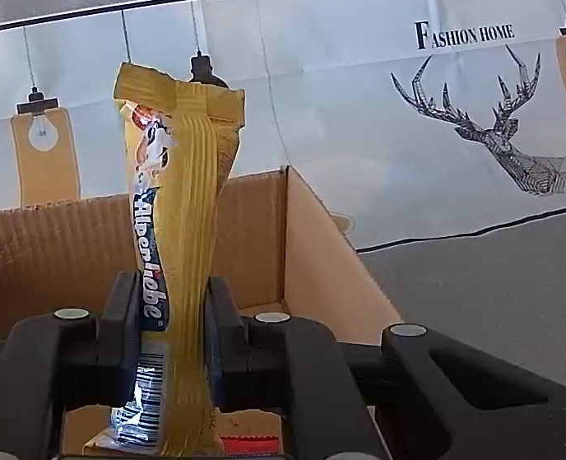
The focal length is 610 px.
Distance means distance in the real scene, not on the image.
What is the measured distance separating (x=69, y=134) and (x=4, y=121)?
6.7 cm

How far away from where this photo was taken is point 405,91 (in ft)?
2.054

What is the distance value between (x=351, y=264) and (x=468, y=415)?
0.708 feet

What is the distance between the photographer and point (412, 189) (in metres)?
0.567

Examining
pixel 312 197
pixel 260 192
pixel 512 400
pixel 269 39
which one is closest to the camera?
pixel 512 400

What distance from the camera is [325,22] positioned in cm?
59.5

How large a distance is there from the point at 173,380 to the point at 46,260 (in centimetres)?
25.5

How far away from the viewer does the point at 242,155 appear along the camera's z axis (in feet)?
1.927

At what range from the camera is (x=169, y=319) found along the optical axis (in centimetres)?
12.4

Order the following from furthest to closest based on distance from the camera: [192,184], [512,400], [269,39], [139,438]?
[269,39] > [192,184] > [139,438] > [512,400]

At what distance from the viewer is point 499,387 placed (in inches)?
3.23

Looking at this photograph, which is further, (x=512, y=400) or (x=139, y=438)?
(x=139, y=438)

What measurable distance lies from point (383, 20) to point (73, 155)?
0.343 m

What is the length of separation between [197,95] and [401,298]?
1.089 ft

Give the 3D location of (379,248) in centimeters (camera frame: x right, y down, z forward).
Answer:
(7.9, 1.6, 50.0)

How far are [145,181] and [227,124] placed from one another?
2.5 centimetres

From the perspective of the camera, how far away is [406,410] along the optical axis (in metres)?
0.084

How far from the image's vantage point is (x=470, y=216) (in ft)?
1.746

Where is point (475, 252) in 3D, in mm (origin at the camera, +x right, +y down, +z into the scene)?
(158, 21, 489)

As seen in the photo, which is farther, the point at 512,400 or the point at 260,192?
the point at 260,192

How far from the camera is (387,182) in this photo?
1.889 feet

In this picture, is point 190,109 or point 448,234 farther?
point 448,234

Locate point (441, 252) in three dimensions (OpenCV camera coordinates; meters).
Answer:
(0.130, 0.020, 0.492)
